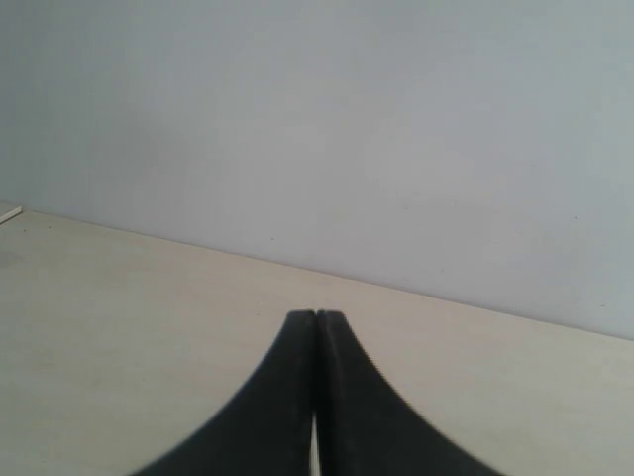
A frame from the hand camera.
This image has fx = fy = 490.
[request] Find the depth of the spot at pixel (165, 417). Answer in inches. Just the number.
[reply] 16
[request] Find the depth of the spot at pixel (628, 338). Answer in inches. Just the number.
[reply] 29
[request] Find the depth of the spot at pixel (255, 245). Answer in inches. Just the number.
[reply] 29
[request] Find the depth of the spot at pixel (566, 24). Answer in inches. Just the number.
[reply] 23
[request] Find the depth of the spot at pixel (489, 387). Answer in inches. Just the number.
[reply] 21
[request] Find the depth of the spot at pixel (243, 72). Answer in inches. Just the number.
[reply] 25
